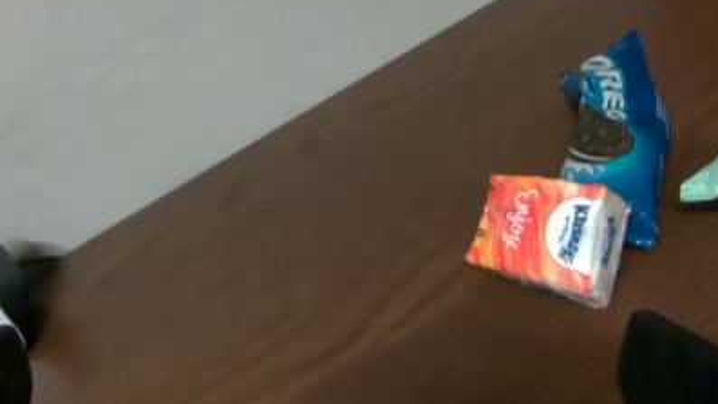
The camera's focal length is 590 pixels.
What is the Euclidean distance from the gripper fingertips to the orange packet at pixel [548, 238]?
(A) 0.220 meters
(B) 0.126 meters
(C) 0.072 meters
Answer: A
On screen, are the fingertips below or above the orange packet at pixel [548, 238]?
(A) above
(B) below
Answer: B
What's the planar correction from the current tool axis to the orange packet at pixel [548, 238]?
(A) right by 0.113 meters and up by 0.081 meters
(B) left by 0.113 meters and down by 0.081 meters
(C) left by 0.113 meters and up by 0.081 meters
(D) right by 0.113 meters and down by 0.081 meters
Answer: D
